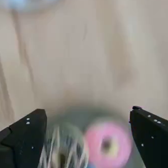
What's the left-right and up-down distance between where the gripper is pointing and the pink-iced at pixel column 108, row 144? Tell me briefly. Answer: 0.054 meters right and 0.144 meters down in the tool frame.
How far must the end effector move forward until its tips are level with the pink-iced at pixel column 108, row 144? Tell me briefly. Answer: That'd be 0.137 meters.
